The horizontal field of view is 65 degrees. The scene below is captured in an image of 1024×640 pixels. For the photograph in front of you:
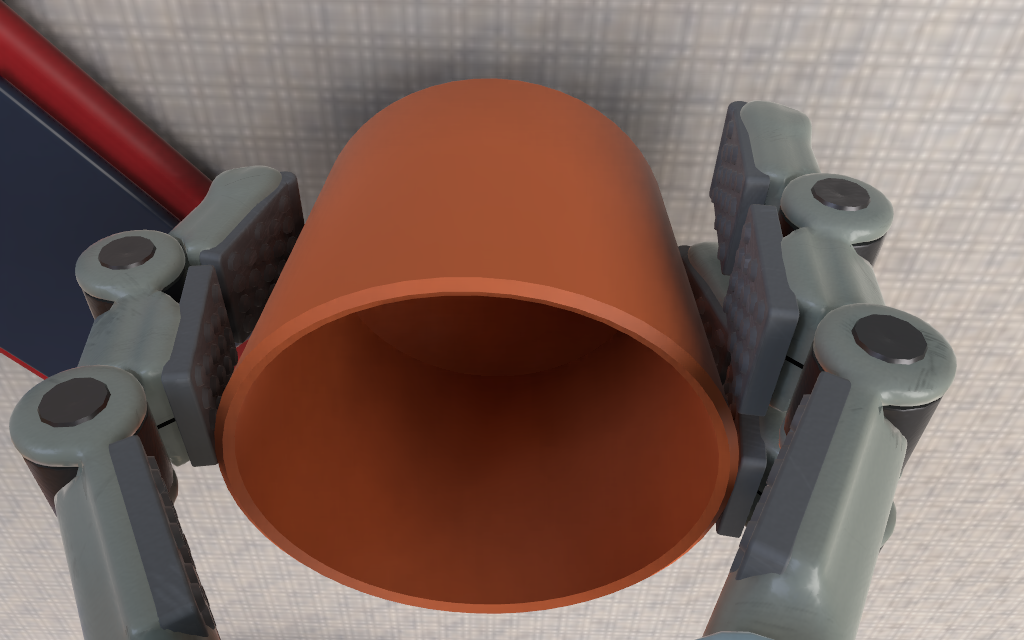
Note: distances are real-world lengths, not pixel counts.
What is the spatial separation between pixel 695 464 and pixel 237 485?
6.7 centimetres

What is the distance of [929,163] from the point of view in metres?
0.166

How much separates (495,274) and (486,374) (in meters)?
0.083

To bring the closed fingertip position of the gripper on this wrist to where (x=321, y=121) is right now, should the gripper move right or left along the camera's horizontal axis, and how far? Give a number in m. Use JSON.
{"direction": "left", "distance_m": 0.035}

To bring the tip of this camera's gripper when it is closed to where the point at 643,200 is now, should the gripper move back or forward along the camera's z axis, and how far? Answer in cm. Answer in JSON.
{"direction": "back", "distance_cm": 2.1}

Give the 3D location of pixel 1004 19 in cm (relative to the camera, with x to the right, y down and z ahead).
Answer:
(9.0, -5.5, 14.7)

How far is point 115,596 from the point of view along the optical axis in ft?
0.262

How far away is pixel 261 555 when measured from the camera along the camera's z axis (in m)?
0.264

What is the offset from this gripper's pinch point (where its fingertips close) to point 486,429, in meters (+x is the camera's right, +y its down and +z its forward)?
(-0.001, 0.039, 0.017)

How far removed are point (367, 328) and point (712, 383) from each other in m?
0.083

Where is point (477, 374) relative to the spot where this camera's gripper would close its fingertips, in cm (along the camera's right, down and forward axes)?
(-0.4, 2.9, 2.7)

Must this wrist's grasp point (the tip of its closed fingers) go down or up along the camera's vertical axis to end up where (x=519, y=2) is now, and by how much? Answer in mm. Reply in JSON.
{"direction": "up", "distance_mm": 40}

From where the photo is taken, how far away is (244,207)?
12.9 cm

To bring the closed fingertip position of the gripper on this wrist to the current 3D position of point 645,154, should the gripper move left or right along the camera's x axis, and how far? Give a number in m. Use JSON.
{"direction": "right", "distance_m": 0.031}

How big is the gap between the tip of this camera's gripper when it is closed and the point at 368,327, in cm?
3.7

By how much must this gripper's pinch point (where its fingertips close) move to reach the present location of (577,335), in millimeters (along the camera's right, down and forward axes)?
(17, 21, 19)

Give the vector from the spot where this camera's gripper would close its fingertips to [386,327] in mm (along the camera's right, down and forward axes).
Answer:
(-22, 19, 19)

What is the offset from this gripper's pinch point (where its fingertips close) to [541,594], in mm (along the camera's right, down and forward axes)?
(9, 63, -10)

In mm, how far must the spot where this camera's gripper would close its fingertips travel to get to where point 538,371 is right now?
39

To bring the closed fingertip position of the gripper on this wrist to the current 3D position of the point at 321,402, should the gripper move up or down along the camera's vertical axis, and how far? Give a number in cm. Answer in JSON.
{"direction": "down", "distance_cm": 3.2}
